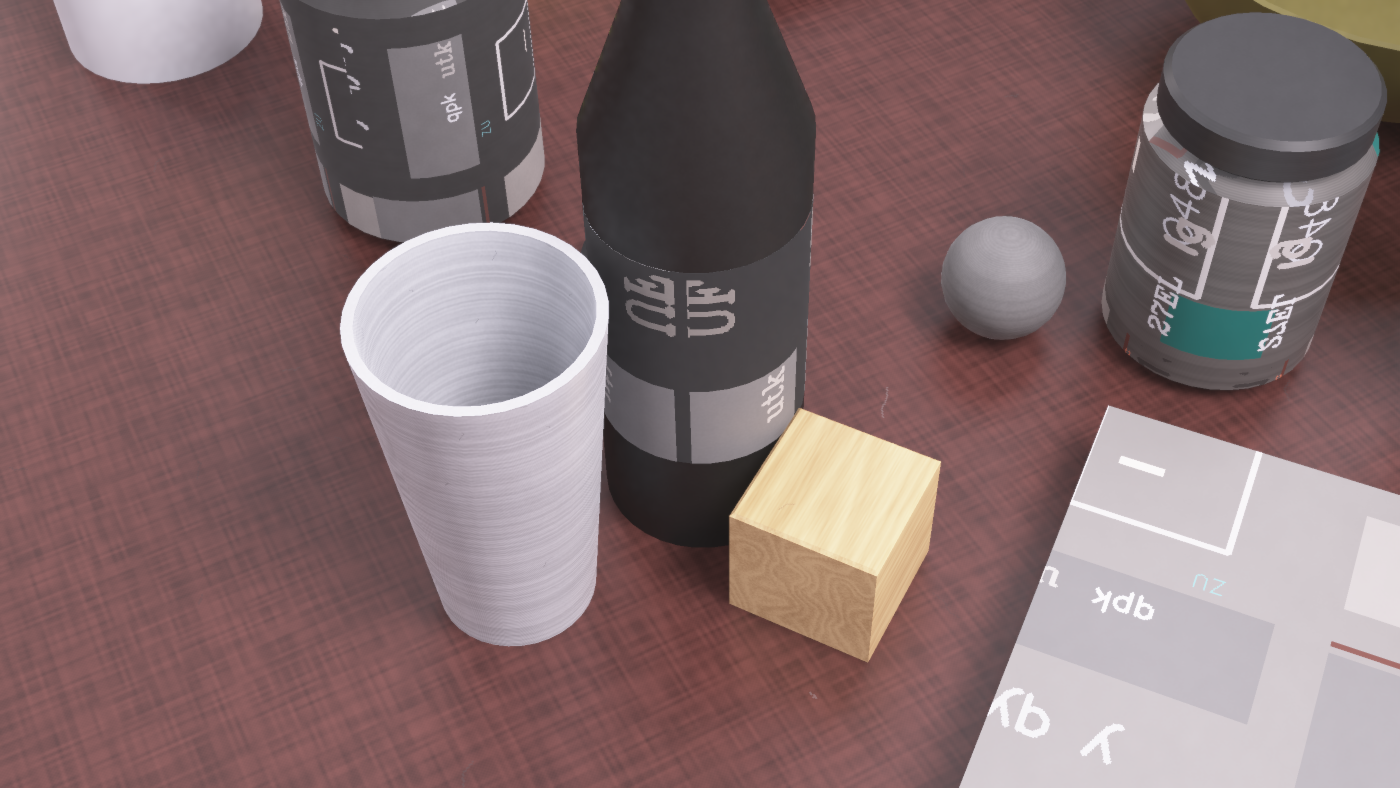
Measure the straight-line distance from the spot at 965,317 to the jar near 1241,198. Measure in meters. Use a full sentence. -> The distance from the spot at 965,317 to the jar near 1241,198 is 0.099 m.
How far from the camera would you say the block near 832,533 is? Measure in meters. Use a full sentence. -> Relative to the camera, the block near 832,533 sits at a depth of 0.469 m.
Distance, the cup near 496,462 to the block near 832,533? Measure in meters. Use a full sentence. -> The block near 832,533 lies at a distance from the cup near 496,462 of about 0.098 m.
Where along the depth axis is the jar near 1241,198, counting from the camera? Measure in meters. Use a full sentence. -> In this image, the depth of the jar near 1241,198 is roughly 0.493 m.
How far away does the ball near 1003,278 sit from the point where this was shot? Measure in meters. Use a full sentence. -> In camera coordinates, the ball near 1003,278 has a depth of 0.545 m.
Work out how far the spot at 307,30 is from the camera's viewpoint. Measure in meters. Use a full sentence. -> The photo places the spot at 307,30 at a depth of 0.544 m.
